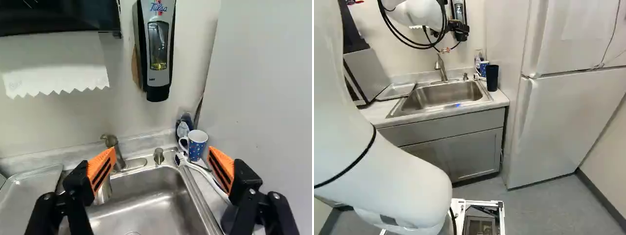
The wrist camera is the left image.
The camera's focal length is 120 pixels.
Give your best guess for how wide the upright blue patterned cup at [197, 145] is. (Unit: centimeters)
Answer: About 13.9 centimeters.
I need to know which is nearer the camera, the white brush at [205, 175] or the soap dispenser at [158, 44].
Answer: The soap dispenser.
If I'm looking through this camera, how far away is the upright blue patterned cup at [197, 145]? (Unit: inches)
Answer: About 20.0 inches.
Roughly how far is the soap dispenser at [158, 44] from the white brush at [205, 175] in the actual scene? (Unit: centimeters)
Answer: About 52.2 centimeters.
